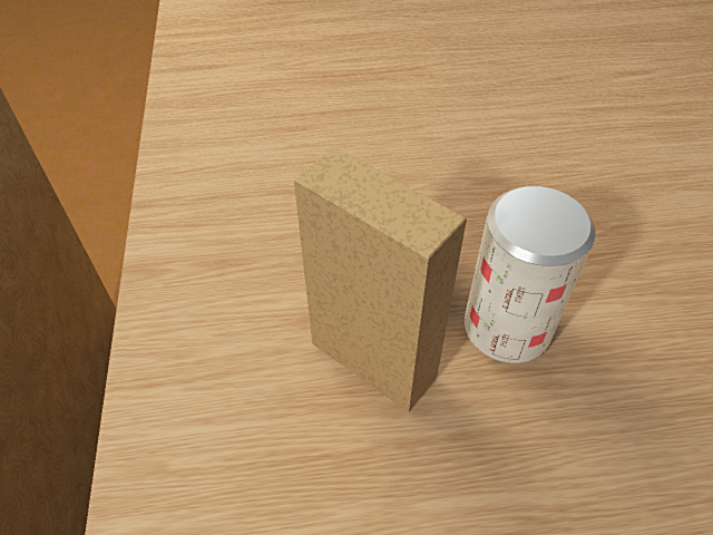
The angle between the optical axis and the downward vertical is 39°.
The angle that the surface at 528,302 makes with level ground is 90°.
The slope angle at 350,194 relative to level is 0°.
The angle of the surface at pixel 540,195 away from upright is 90°.
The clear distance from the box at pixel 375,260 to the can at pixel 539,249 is 3.8 cm.
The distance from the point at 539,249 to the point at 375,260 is 10.4 cm.
